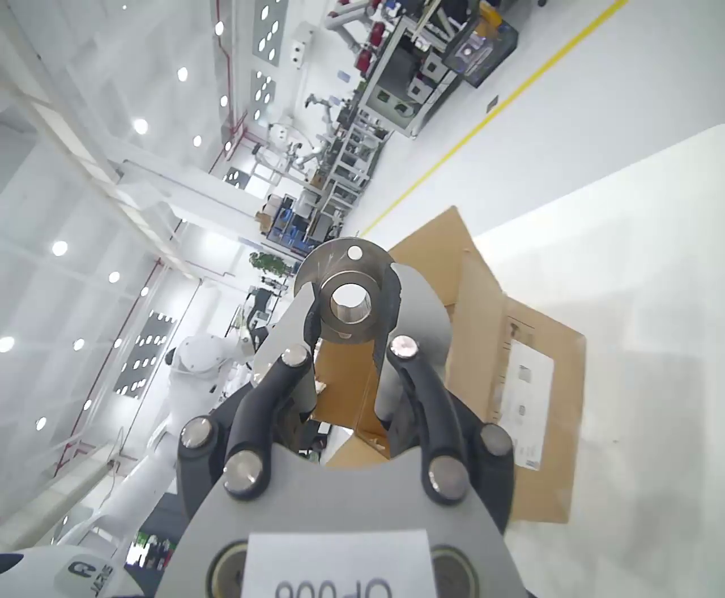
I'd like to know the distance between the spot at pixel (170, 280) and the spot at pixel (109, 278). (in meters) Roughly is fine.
Roughly 1.31 m.
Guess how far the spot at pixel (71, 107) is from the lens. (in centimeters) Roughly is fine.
Roughly 366 cm.
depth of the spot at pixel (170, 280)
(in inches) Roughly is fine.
Roughly 284 in.
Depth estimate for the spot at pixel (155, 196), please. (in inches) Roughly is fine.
Roughly 218 in.
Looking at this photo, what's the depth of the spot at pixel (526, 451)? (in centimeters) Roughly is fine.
Roughly 28 cm.
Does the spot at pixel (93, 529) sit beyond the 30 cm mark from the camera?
Yes.
